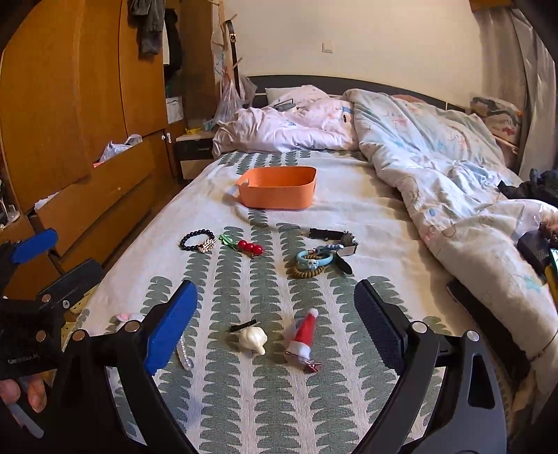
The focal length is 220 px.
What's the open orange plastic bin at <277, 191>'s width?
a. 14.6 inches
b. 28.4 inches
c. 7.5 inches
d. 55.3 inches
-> c. 7.5 inches
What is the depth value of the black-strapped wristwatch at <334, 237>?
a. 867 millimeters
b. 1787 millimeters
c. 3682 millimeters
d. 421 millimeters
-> d. 421 millimeters
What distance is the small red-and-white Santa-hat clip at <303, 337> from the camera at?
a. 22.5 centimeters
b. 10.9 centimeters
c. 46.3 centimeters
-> a. 22.5 centimeters
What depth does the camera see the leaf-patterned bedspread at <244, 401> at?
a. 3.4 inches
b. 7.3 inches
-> b. 7.3 inches
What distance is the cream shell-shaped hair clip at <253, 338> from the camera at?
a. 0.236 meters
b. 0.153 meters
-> a. 0.236 meters
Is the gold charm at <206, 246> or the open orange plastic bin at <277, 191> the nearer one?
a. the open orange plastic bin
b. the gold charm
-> b. the gold charm
